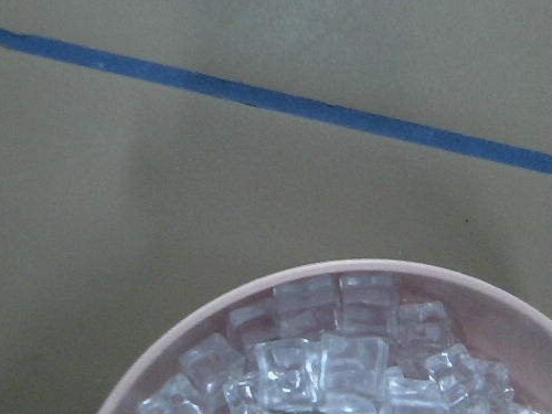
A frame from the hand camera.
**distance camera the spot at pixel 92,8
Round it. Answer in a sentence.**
The spot at pixel 92,8 is at a depth of 25 cm.

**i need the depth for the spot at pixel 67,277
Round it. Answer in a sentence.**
Measured from the camera, the spot at pixel 67,277 is 26 cm away.

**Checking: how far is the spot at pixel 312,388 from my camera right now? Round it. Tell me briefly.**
The depth at the spot at pixel 312,388 is 20 cm.

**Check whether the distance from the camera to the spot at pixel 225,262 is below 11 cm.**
No.

